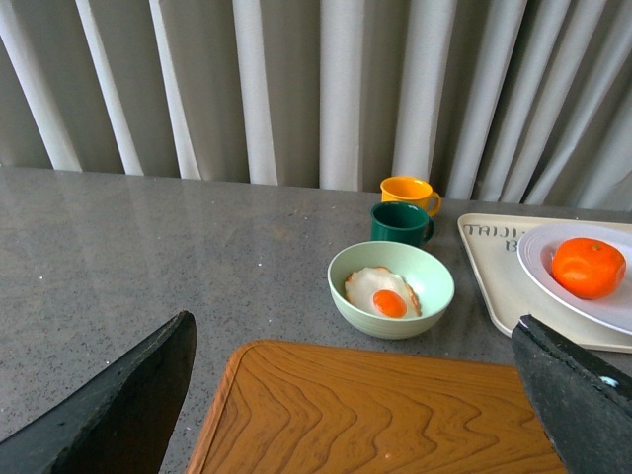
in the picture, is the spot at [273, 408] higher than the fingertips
No.
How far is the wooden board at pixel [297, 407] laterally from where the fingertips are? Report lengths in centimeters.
Estimate: 2.3 centimeters to the left.
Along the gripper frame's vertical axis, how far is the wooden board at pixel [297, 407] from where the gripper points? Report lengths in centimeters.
Move the gripper 21.4 centimeters down.
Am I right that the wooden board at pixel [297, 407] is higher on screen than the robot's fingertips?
No.
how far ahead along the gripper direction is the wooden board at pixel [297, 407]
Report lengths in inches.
5.4 inches forward.
